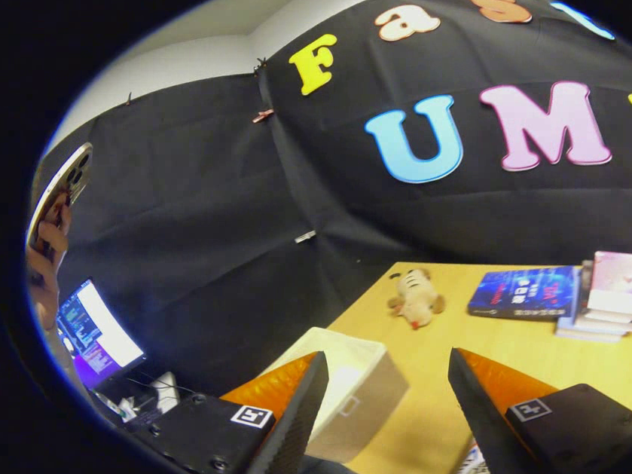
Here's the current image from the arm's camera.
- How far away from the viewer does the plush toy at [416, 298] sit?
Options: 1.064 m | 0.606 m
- 0.606 m
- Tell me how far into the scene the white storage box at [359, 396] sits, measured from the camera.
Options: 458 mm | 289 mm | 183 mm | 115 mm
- 289 mm
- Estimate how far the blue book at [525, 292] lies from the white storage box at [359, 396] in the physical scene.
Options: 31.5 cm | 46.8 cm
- 46.8 cm
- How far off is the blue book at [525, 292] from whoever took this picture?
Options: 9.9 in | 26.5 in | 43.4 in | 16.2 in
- 16.2 in
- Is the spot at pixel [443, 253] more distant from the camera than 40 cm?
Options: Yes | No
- Yes
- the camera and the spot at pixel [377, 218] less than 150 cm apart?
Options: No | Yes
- Yes
